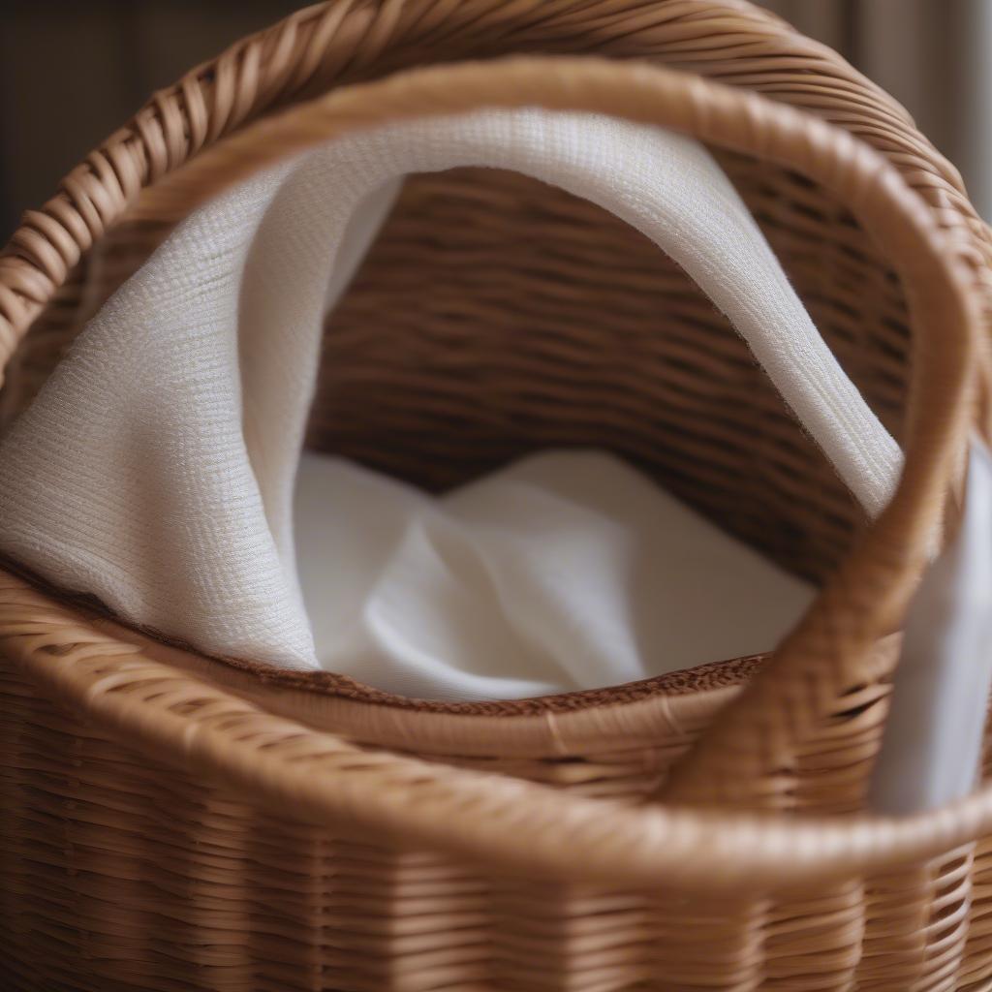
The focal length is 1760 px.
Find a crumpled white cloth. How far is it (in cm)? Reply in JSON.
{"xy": [526, 581], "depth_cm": 57.3}
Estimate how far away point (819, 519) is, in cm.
62.5
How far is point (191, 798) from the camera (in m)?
0.439
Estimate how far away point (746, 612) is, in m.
0.577
